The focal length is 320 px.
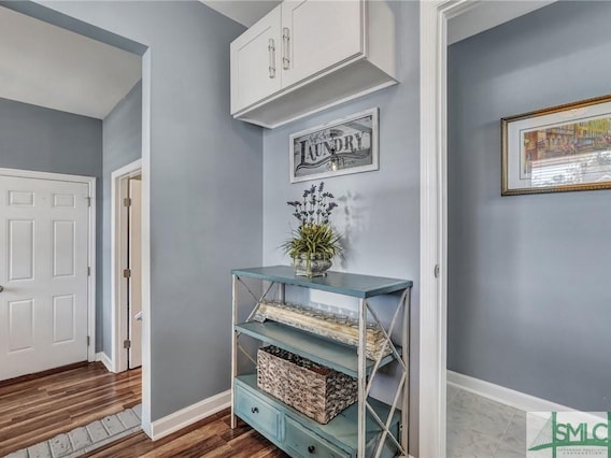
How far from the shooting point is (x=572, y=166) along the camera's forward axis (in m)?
2.10

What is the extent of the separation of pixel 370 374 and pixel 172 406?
1.37 m

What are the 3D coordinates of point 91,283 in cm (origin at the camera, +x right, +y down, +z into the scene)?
(-229, 58, 333)

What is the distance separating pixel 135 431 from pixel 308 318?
1.39 metres

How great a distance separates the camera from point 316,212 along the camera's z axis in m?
2.09

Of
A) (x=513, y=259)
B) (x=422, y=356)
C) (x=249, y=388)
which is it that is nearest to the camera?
(x=422, y=356)

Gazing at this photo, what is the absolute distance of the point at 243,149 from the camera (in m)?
2.40

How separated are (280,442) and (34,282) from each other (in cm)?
287

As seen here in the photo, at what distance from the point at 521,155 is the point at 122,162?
11.1 feet

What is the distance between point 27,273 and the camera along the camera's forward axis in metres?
2.95

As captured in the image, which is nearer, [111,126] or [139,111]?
[139,111]

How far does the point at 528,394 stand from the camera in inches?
89.4

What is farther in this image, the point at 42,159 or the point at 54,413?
the point at 42,159

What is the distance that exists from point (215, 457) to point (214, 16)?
283cm

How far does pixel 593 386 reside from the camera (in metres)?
2.03

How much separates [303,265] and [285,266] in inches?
19.1

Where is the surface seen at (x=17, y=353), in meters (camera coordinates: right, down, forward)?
(-2.72, 1.17, 2.90)

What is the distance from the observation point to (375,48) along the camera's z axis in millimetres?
1538

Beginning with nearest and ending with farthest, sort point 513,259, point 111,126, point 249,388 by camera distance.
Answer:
point 249,388 → point 513,259 → point 111,126

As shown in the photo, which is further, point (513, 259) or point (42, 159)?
point (42, 159)

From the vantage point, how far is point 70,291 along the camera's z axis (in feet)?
10.5

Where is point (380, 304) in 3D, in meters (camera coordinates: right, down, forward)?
(0.41, 0.42, 1.77)

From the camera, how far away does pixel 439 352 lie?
1573 mm
